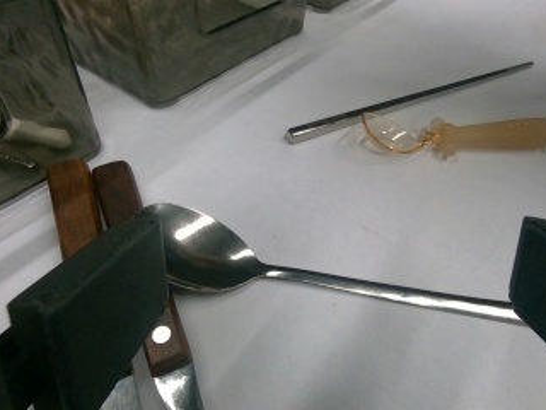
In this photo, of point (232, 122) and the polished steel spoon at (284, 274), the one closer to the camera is the polished steel spoon at (284, 274).
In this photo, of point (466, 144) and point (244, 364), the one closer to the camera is point (244, 364).
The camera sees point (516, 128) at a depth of 8.4 in.
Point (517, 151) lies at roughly 8.5 in from the camera.
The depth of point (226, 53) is 9.2 in.
